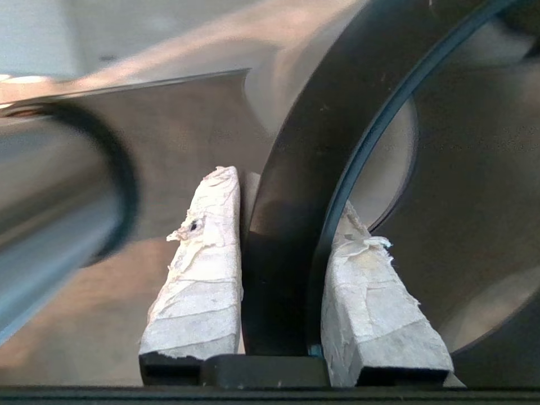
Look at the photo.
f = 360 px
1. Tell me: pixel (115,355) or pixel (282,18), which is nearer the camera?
Pixel (282,18)
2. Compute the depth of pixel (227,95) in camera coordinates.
About 45.4 centimetres
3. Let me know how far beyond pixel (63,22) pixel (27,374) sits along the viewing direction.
About 14.3 centimetres
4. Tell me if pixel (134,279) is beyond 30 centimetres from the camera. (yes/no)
Yes
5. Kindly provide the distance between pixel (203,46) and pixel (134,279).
About 33.4 centimetres
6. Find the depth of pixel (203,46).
About 43.6 centimetres
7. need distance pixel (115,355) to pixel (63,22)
About 47.7 centimetres
